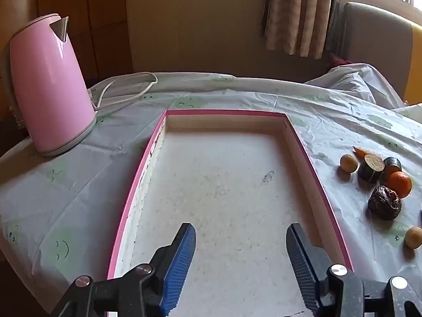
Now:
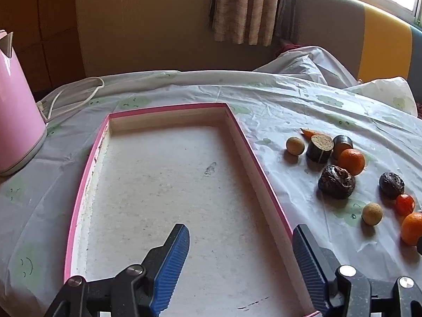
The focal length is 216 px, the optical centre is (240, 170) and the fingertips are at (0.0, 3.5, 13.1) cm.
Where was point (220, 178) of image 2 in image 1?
[277, 187]
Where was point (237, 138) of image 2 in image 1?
[294, 150]
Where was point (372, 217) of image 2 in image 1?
[414, 240]
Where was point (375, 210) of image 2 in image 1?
[417, 234]
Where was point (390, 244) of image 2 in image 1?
out of view
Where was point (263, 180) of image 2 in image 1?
[321, 194]
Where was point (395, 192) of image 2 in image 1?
out of view
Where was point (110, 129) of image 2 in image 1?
[166, 125]
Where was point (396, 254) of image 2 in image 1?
out of view
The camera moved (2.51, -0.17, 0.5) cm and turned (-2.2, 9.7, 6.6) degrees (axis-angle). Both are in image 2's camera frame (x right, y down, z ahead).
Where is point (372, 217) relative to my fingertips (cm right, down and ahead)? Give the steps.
In image 1: (414, 240)
Lens distortion: too large to triangulate
Depth: about 20.9 cm
Right of the camera: about 15.0 cm
Down from the camera: about 5.3 cm
From the fingertips = (right, down, depth) - fingertips = (15.0, 5.3, 20.9) - (0.0, 3.5, 13.1) = (15.0, 1.8, 7.8) cm
Would closing now pinch that exact spot? no
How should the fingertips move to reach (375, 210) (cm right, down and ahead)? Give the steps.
In image 1: (417, 234)
Lens distortion: too large to triangulate
Depth: about 20.9 cm
Right of the camera: about 15.4 cm
Down from the camera: about 4.6 cm
From the fingertips = (right, down, depth) - fingertips = (15.4, 4.6, 20.9) - (0.0, 3.5, 13.1) = (15.4, 1.1, 7.8) cm
Would closing now pinch that exact spot? no
